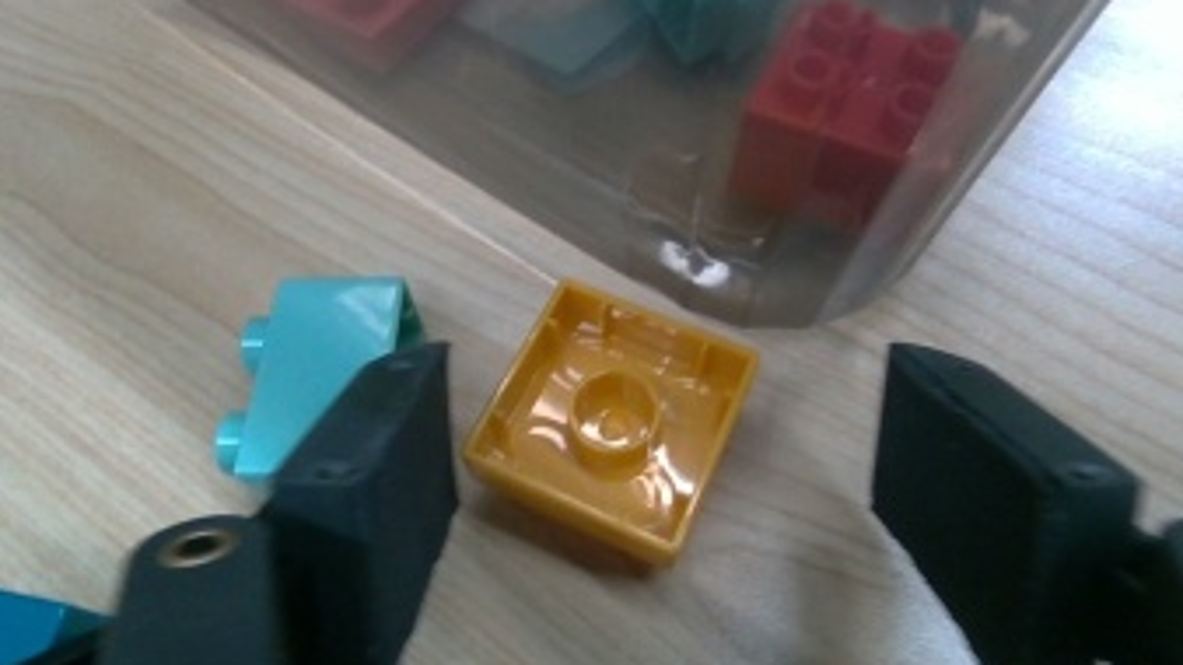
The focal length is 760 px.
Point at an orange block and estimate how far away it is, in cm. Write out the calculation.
Position in the image: (603, 428)
Edge pixels: (563, 521), (652, 312)
Size in pixels = sqrt((652 - 563)**2 + (521 - 312)**2) = 227 px
True size ~ 3.3 cm
Depth = focal length * true size / size in pixels = 760 * 3.3 / 227 = 11.0 cm
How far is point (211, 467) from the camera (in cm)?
11.6
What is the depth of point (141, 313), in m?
0.130
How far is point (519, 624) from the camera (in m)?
0.104
